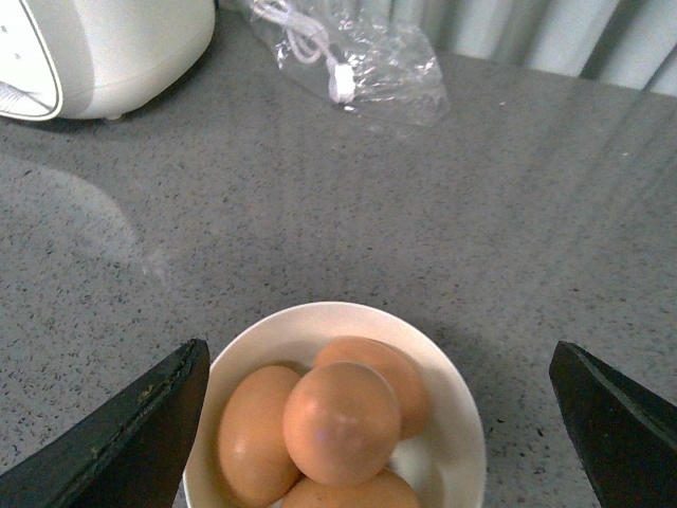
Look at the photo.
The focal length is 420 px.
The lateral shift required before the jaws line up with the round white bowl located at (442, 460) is 1.4 inches right.
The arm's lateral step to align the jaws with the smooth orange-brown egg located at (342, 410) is 0.3 inches left.
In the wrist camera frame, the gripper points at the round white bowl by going down.
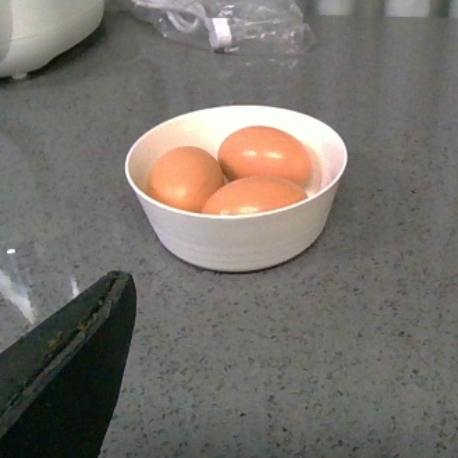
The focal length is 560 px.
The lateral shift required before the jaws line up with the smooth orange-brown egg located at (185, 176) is 2.8 inches left.
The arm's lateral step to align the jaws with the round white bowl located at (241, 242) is 1.5 inches left.
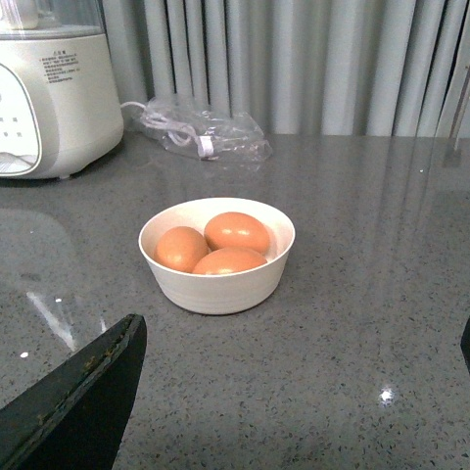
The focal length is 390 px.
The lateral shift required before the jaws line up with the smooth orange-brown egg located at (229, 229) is 1.5 inches left.
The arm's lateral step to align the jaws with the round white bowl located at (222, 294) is 1.5 inches left.
